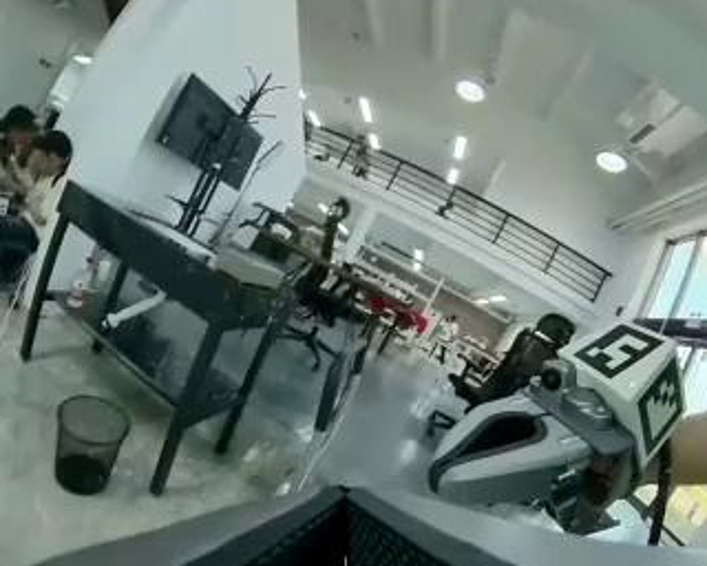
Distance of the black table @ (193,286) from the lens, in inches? Approximately 37 in.
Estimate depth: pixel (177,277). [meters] Approximately 0.95 m.
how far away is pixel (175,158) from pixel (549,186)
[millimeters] Approximately 6691 mm.
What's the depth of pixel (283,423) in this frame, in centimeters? Approximately 139 cm.
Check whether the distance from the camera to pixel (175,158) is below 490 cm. Yep.
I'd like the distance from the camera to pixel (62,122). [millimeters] Approximately 1755 mm.
